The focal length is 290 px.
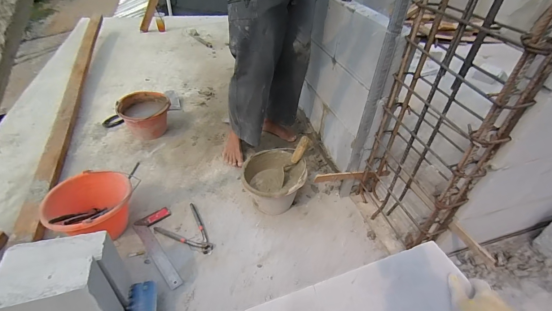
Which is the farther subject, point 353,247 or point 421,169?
point 421,169

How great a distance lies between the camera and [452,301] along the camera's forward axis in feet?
1.759

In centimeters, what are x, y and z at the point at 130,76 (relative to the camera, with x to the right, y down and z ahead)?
(-90.2, -48.7, 176.6)

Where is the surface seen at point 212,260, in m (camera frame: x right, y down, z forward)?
(-0.204, 0.336, 0.914)

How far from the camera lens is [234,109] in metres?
1.152

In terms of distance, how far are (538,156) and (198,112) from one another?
4.576ft

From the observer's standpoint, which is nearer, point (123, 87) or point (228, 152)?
point (228, 152)

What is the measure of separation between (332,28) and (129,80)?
1278mm

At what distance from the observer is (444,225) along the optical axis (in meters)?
0.817

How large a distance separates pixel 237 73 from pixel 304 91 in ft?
1.636

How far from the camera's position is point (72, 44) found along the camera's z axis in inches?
75.10

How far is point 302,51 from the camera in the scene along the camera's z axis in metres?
1.114

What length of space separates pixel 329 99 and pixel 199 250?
0.779 m

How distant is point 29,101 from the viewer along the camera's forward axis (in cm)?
150.6

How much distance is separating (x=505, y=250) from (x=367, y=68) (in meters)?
0.788

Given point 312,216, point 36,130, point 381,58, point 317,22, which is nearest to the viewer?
point 381,58

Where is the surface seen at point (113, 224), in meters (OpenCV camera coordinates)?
(-0.499, 0.211, 0.879)

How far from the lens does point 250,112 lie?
3.648ft

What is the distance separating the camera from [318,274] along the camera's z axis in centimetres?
90.5

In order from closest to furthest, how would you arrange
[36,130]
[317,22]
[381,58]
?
[381,58]
[317,22]
[36,130]

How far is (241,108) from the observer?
3.638 ft

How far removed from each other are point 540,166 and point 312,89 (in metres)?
0.875

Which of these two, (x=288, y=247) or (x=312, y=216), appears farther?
(x=312, y=216)
